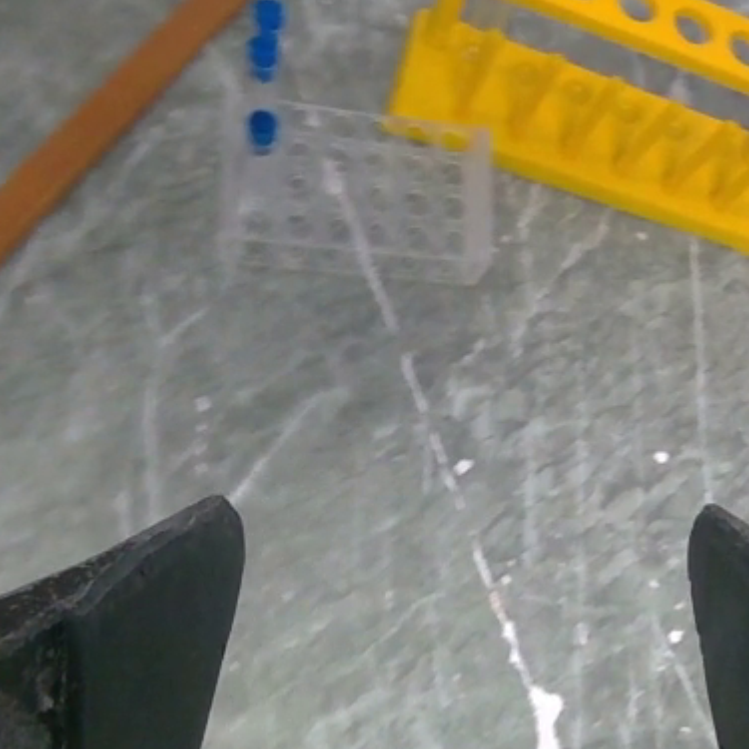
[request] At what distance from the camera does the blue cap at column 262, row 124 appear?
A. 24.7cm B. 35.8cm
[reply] B.
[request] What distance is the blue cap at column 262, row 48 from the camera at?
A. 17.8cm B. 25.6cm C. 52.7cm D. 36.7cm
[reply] D.
